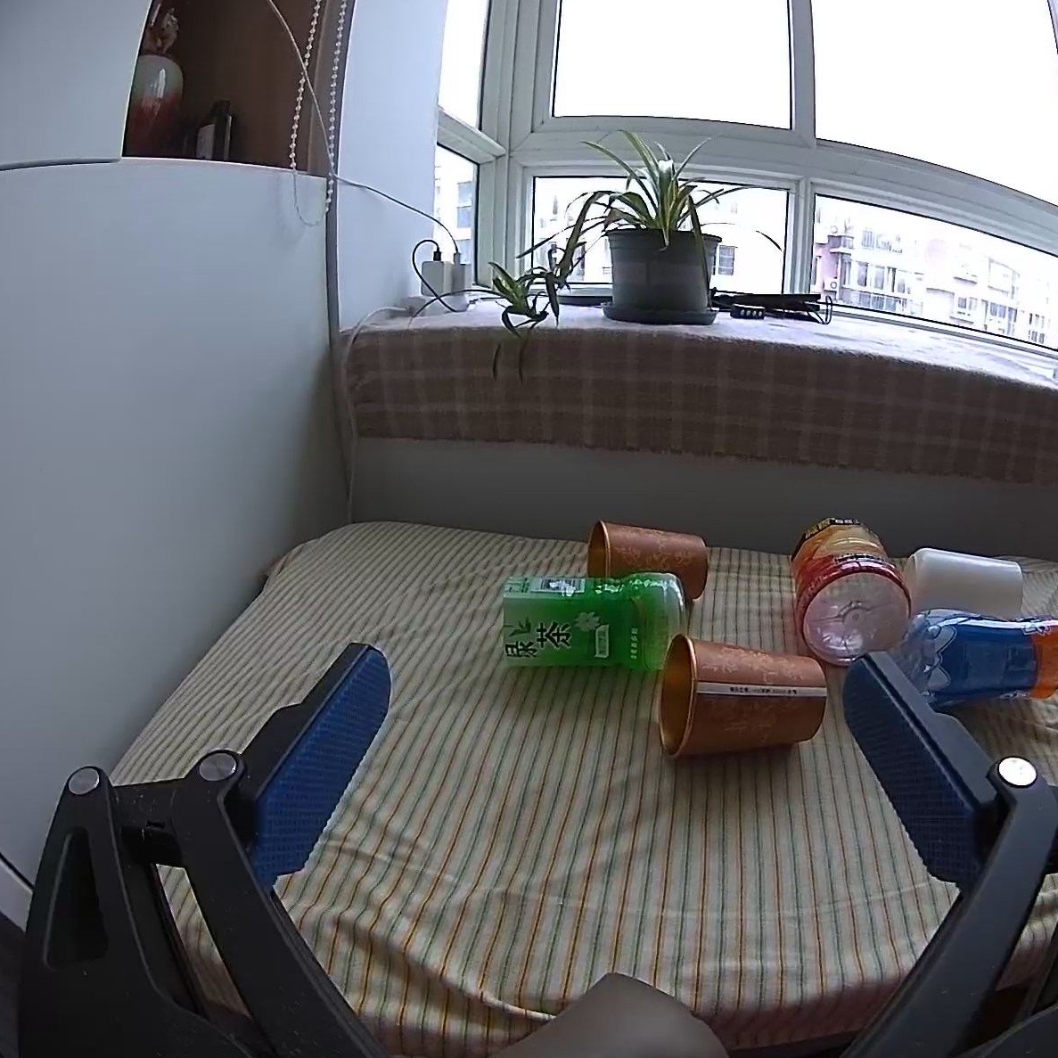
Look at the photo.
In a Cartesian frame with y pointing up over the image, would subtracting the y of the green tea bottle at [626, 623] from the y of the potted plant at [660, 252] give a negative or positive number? positive
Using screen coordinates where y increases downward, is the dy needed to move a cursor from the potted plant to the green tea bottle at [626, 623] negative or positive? positive
